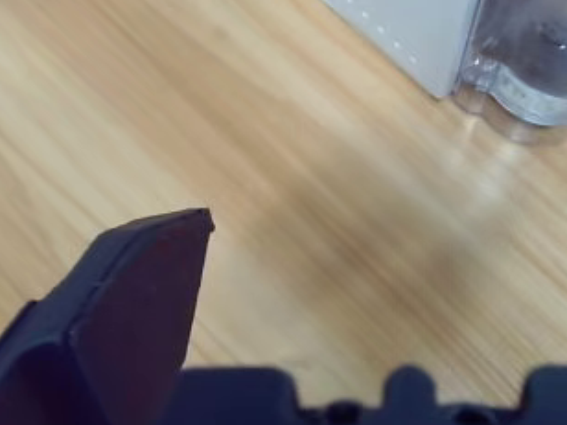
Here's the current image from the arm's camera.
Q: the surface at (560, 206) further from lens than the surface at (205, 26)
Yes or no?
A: No.
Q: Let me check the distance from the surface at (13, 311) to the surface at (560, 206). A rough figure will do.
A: 281 millimetres.
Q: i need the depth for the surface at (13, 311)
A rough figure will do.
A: 298 millimetres.
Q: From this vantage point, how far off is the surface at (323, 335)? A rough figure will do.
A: 273 millimetres.
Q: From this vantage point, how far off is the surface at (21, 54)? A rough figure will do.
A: 338 millimetres.
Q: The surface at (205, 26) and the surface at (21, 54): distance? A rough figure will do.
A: 99 millimetres.
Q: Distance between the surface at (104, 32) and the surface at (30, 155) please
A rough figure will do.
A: 78 millimetres.
